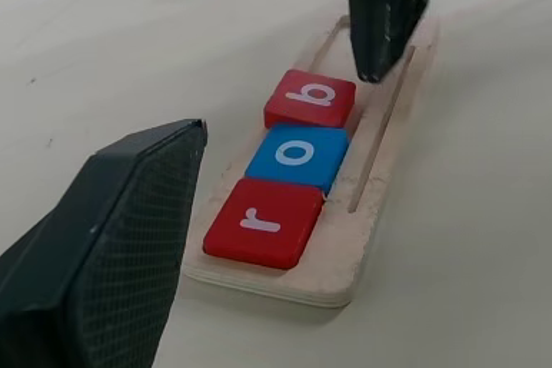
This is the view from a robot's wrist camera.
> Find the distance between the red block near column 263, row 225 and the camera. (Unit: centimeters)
17.4 cm.
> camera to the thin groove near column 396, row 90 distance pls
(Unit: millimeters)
229 mm.
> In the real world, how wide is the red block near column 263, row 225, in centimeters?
3.0 cm.
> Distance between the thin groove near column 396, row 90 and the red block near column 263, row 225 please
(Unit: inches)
3.3 in.
